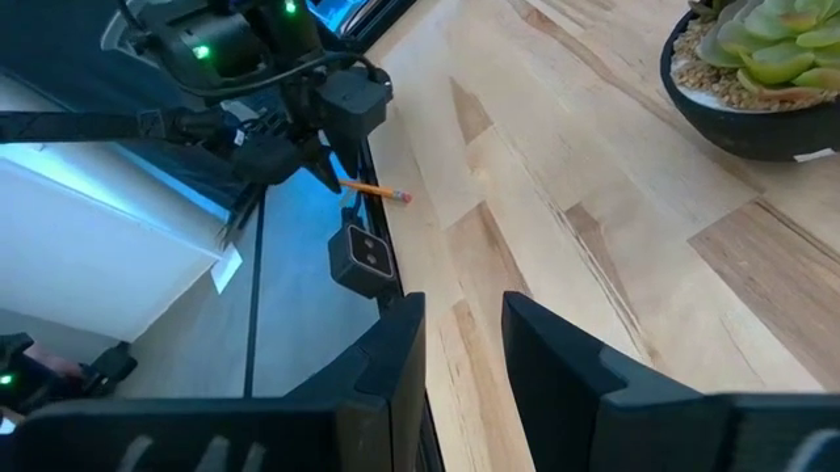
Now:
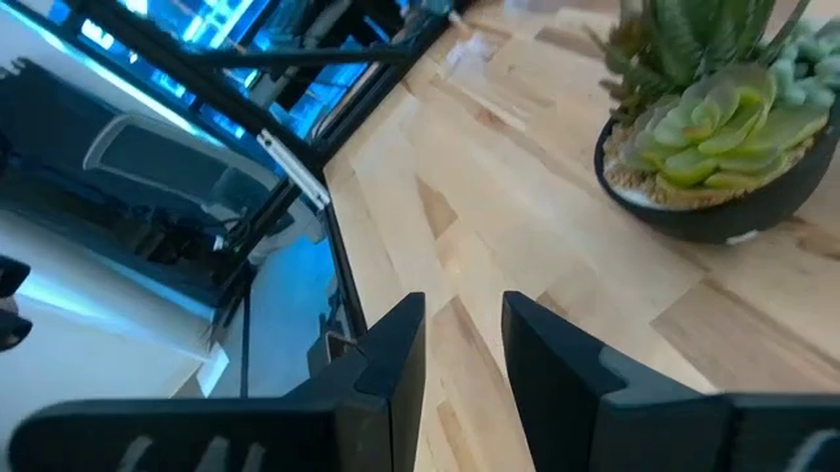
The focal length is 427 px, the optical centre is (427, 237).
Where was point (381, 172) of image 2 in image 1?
[413, 73]
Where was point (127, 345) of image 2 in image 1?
[146, 236]
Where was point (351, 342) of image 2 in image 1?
[372, 237]
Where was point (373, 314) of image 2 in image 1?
[395, 214]
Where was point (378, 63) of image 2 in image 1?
out of view
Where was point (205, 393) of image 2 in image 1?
[218, 290]
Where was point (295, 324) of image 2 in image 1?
[308, 233]
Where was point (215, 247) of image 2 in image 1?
[236, 141]
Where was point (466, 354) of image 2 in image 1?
[488, 258]
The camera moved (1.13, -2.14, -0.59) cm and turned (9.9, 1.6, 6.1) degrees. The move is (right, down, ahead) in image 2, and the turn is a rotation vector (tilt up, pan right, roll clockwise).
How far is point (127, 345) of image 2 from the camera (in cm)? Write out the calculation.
In image 1: (146, 236)
Lens distortion: small
Without the rotation = (146, 236) rotated by (-9.9, -1.6, -6.1) degrees = (128, 343)
Parallax in y = 343 - 345 = -2 px, too small to triangulate
Depth ≈ 269.9 cm
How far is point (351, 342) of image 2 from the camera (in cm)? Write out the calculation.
In image 1: (372, 237)
Lens distortion: small
Without the rotation = (372, 237) rotated by (-9.9, -1.6, -6.1) degrees = (363, 318)
Parallax in y = 318 - 342 = -24 px
Pixels from centre = 318 - 237 = 81 px
Depth = (focal length · move down - pixels from centre · move ahead) / parallax = (427 · (-2.14) - 81 · (-0.59)) / (-24) = (-913.78 - (-47.79)) / (-24) = -865.99 / (-24) = 36.1 cm
